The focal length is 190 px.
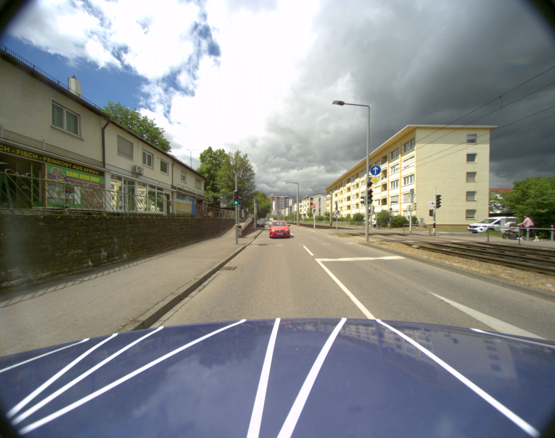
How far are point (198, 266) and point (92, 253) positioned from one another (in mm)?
2883

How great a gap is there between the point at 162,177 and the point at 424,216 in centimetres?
3308

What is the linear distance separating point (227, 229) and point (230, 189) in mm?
8834

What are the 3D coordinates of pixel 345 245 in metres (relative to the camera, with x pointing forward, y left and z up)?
(11.91, -4.11, -1.48)

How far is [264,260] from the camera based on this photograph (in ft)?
26.6

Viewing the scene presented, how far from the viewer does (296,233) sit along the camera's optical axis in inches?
925

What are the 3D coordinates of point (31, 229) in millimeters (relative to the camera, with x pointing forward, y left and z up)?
(4332, 5498, -180)

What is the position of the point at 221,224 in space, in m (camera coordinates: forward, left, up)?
(19.52, 5.67, -0.35)

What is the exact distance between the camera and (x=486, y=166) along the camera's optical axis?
27.0m

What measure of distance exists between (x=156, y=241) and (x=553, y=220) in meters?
22.8

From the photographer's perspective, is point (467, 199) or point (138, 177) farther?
point (467, 199)

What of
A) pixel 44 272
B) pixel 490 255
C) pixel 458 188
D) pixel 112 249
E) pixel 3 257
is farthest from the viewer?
pixel 458 188

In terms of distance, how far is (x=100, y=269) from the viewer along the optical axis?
5.79 m

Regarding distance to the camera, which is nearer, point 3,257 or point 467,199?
point 3,257

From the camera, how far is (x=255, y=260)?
8.15 m

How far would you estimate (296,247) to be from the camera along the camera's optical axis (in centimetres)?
1187

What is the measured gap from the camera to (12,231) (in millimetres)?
3999

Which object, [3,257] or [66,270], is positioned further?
[66,270]

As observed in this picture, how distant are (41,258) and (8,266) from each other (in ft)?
1.82

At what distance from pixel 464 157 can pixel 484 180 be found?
167 inches

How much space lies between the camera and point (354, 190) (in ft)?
174

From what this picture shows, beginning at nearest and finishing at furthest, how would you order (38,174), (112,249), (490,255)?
(112,249), (490,255), (38,174)

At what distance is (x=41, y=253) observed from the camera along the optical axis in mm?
4404
